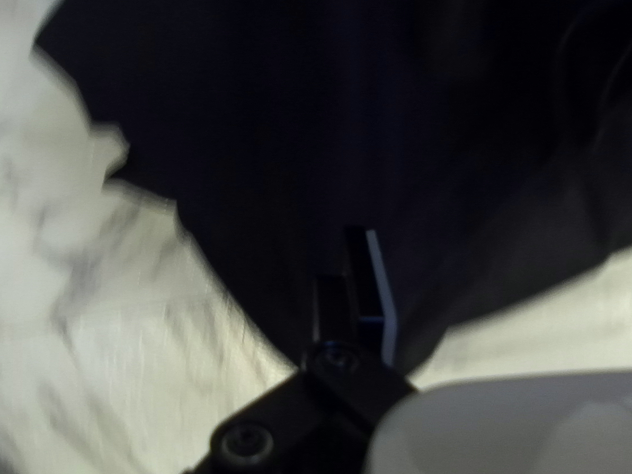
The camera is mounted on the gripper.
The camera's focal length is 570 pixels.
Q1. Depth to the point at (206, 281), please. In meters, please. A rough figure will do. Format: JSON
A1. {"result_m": 0.32}

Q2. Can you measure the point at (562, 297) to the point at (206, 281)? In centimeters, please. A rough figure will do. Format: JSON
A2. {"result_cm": 18}

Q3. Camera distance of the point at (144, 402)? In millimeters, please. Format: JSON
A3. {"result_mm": 372}

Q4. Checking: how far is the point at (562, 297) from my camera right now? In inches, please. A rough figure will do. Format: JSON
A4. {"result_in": 11}

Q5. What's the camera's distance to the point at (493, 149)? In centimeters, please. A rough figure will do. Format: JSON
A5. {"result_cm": 23}

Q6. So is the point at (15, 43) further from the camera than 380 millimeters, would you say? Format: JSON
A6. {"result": false}

